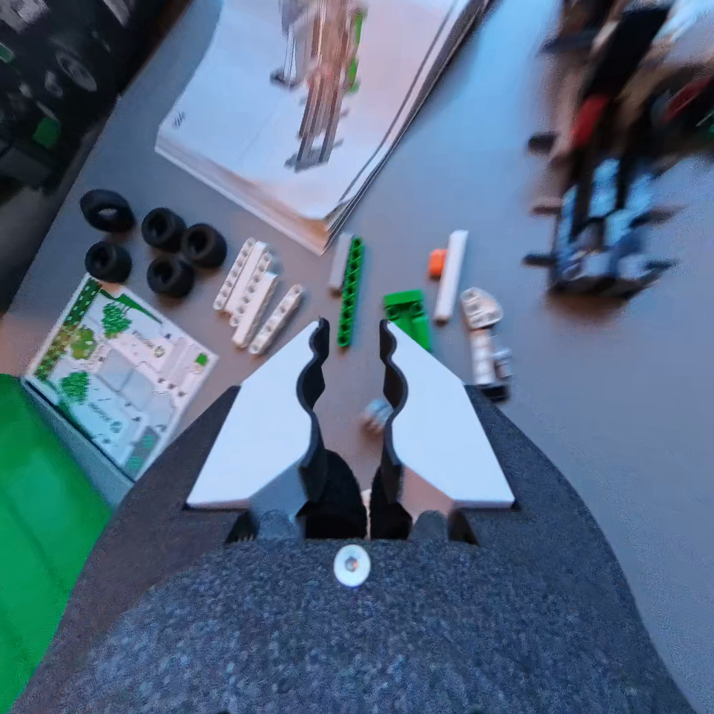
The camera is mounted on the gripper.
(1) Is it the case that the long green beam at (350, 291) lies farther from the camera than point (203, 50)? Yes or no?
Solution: no
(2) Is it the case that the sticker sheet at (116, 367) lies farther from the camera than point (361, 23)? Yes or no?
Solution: yes
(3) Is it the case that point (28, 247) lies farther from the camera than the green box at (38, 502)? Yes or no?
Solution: yes
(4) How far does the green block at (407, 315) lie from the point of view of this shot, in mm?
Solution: approximately 188 millimetres
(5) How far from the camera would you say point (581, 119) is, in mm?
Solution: approximately 166 millimetres
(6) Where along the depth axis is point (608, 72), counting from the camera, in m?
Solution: approximately 0.135 metres
